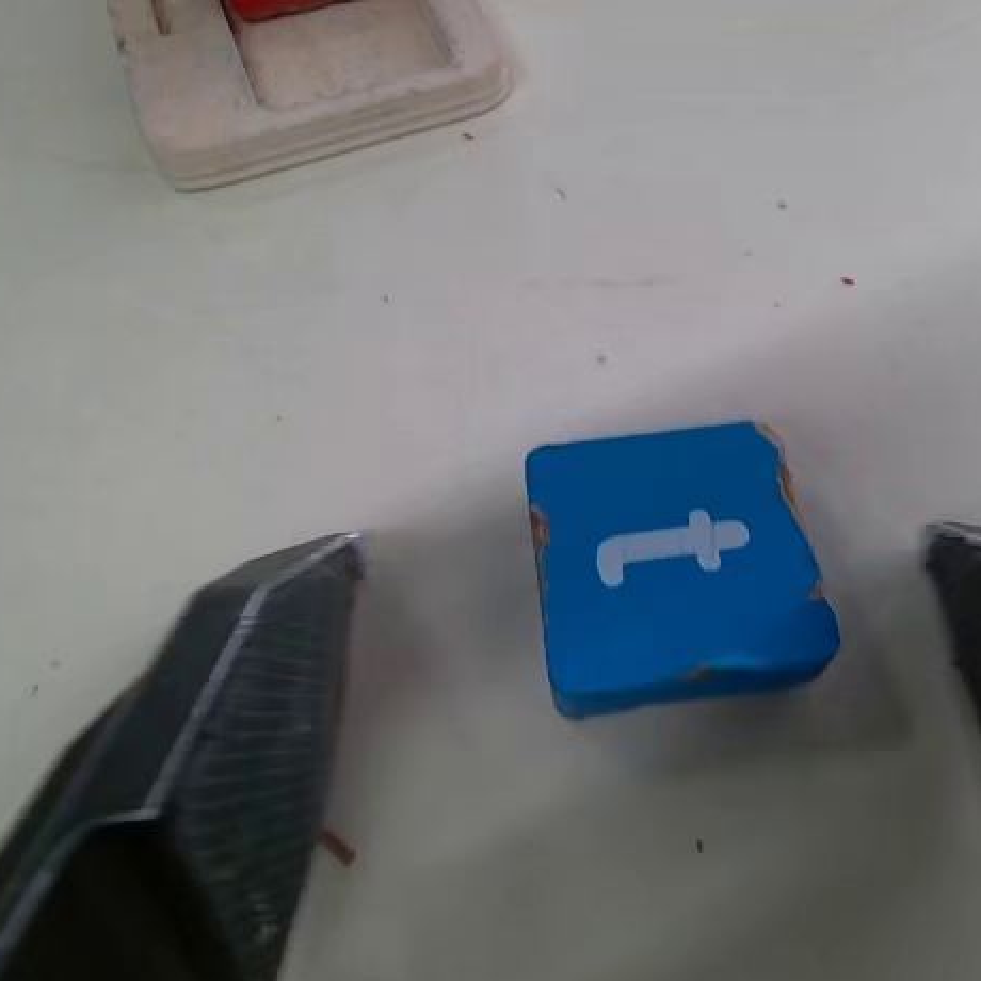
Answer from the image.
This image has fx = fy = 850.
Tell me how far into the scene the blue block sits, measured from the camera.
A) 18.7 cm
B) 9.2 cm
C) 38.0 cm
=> B)
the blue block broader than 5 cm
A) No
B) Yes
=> A)
